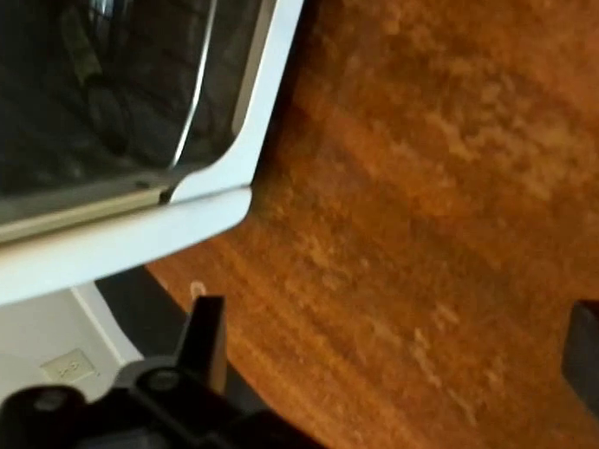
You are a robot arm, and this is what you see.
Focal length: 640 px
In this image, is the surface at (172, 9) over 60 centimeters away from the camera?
no

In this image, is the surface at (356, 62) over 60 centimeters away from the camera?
no

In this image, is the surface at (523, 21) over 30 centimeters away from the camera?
no

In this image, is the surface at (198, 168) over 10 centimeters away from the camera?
yes

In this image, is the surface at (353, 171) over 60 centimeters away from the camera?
no

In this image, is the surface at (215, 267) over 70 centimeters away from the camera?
no

